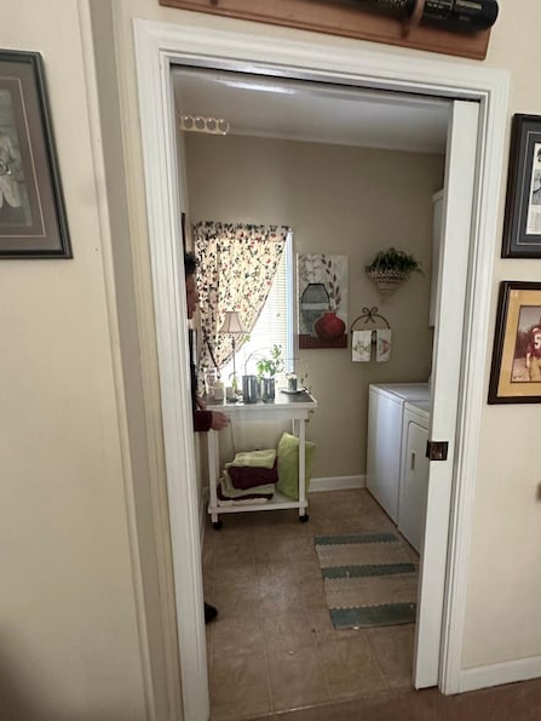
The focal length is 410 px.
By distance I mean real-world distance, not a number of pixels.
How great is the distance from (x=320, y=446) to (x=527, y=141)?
248 cm

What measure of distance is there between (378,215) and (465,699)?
9.68ft

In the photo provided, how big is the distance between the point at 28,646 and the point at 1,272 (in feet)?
2.81

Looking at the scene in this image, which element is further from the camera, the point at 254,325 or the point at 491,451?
the point at 254,325

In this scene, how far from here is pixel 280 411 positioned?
2.70m

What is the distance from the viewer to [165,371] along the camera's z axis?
1178mm

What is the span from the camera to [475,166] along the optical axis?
121 centimetres

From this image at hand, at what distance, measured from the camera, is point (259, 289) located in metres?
3.09

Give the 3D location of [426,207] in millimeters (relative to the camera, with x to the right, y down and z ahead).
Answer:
(1208, -1135, 3184)

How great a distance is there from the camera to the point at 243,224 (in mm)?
3060

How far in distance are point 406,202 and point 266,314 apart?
4.40 ft

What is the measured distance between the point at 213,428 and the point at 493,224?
1.63m

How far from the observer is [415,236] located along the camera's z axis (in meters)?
3.20

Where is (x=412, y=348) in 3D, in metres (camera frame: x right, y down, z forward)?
(1.15, -0.08, 3.26)

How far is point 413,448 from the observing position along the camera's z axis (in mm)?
2391

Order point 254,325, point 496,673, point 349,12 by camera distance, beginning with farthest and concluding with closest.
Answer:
point 254,325 > point 496,673 > point 349,12

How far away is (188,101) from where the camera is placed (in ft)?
8.45

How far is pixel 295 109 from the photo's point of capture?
261 cm

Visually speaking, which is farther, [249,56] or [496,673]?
[496,673]

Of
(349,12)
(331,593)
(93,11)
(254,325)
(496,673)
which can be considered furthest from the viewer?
(254,325)

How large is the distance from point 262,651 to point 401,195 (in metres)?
3.06

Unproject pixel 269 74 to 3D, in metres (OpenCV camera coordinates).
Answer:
(0.01, -0.74, 1.18)

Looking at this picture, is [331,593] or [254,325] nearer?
[331,593]
